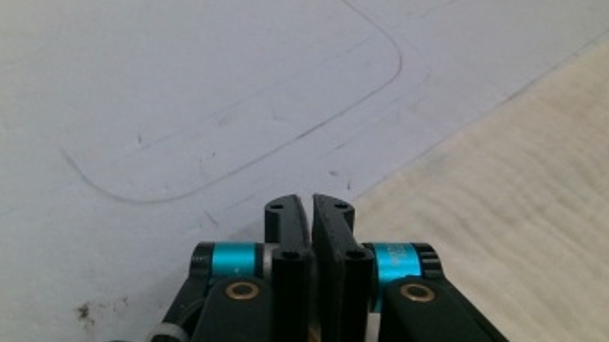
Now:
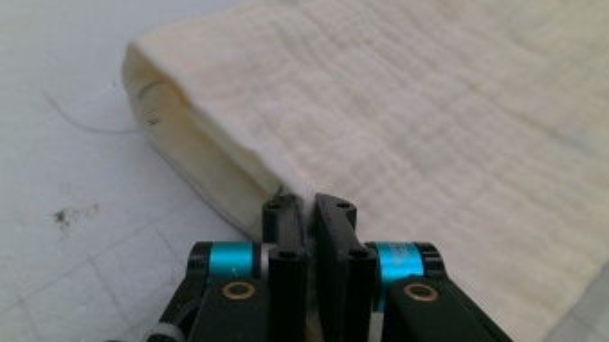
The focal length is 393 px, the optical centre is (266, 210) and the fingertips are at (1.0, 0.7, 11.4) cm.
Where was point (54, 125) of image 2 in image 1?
[74, 191]
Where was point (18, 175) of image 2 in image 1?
[33, 256]
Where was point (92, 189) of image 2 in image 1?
[120, 276]
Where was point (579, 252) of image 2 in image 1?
out of view
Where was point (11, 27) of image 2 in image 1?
[22, 65]
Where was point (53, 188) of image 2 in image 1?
[74, 273]
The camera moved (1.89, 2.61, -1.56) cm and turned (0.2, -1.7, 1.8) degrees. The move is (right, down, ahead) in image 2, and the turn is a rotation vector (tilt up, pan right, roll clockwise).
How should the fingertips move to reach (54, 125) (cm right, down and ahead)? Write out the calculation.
In image 1: (74, 191)
Lens distortion: small
With the camera's turn undone = (74, 191) rotated by (-0.2, 1.7, -1.8) degrees = (88, 198)
Parallax in y = 198 - 125 = 73 px
Pixels from centre = 198 - 210 = -12 px
Depth = (focal length * move down - pixels from centre * move ahead) / parallax = (393 * 2.61 - (-12) * (-1.56)) / 73 = (1025.73 - 18.72) / 73 = 1007.01 / 73 = 13.8 cm
Right of the camera = (x - centre x) * depth / focal length = (54 - 266) * 13.8 / 393 = -7.4 cm
Down from the camera = (y - centre y) * depth / focal length = (125 - 210) * 13.8 / 393 = -3.0 cm
From the fingertips = (right, down, depth) - fingertips = (-7.4, -3.0, 13.8) - (1.0, 0.7, 11.4) = (-8.4, -3.7, 2.4) cm
Between the fingers? no
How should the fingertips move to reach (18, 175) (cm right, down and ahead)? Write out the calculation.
In image 1: (33, 256)
Lens distortion: small
With the camera's turn undone = (33, 256) rotated by (-0.2, 1.7, -1.8) degrees = (50, 264)
Parallax in y = 264 - 175 = 89 px
Pixels from centre = 264 - 210 = 54 px
Depth = (focal length * move down - pixels from centre * move ahead) / parallax = (393 * 2.61 - 54 * (-1.56)) / 89 = (1025.73 - (-84.24)) / 89 = 1109.97 / 89 = 12.5 cm
Right of the camera = (x - centre x) * depth / focal length = (18 - 266) * 12.5 / 393 = -7.9 cm
Down from the camera = (y - centre y) * depth / focal length = (175 - 210) * 12.5 / 393 = -1.1 cm
From the fingertips = (right, down, depth) - fingertips = (-7.9, -1.1, 12.5) - (1.0, 0.7, 11.4) = (-8.9, -1.8, 1.1) cm
Between the fingers? no
